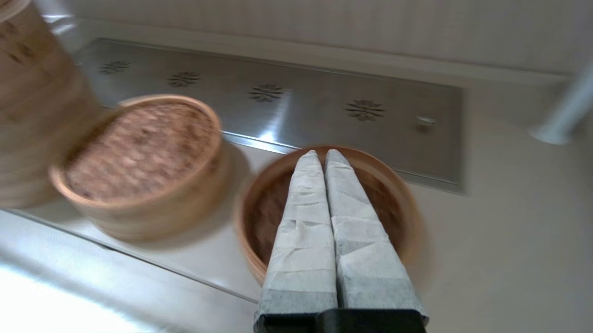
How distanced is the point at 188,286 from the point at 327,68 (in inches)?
26.46

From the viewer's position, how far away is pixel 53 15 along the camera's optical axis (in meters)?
1.134

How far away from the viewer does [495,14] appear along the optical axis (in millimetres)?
681

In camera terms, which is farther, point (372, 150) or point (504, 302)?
point (372, 150)

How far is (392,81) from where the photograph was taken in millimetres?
811

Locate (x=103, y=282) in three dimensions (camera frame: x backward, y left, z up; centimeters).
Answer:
(-48.2, 31.8, -18.8)

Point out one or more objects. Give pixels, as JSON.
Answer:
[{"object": "dark slatted floor", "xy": [394, 204]}]

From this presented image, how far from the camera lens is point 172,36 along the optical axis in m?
1.019

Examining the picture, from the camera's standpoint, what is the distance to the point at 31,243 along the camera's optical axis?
0.545m

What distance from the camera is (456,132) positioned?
2.188ft

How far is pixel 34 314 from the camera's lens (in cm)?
46.5

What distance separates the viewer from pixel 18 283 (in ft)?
1.641

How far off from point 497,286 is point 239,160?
511 millimetres

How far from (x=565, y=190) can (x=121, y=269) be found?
2.624 ft

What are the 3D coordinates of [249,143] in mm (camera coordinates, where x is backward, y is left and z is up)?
(-681, 112, 56)

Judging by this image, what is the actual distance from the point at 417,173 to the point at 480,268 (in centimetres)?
20.4

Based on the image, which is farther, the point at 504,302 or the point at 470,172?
the point at 470,172
